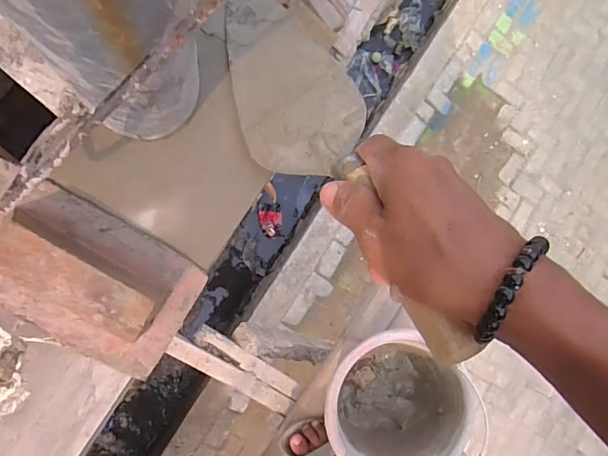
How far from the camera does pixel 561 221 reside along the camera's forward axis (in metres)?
2.354

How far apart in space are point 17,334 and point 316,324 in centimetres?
189.7

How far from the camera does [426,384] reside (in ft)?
2.590

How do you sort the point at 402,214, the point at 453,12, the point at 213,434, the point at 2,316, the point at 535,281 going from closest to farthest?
the point at 535,281, the point at 402,214, the point at 2,316, the point at 213,434, the point at 453,12

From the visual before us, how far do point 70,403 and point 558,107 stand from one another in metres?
2.663

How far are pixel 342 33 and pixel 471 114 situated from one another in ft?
2.629

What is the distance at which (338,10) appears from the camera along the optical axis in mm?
1803

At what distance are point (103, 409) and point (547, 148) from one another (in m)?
2.547

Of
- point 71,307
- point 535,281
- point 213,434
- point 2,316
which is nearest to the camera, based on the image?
point 535,281

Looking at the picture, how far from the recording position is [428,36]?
7.981ft

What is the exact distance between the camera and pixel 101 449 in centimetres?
212.5

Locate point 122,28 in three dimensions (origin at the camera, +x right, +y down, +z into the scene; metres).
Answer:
(-0.063, -0.068, 0.158)

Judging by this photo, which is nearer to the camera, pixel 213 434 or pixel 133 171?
pixel 133 171

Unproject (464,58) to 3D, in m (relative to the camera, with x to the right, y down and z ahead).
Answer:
(0.819, -0.863, 2.289)

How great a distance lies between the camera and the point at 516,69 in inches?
92.31

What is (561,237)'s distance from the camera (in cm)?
235.5

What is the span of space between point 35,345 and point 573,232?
2622mm

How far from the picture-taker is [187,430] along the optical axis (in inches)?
78.46

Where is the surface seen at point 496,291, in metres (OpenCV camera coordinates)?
(0.082, 0.027, 0.186)

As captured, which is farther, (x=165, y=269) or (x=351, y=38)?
(x=351, y=38)

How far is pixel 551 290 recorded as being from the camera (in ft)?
0.607

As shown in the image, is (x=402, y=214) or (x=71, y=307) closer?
(x=402, y=214)

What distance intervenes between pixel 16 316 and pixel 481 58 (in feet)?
8.154
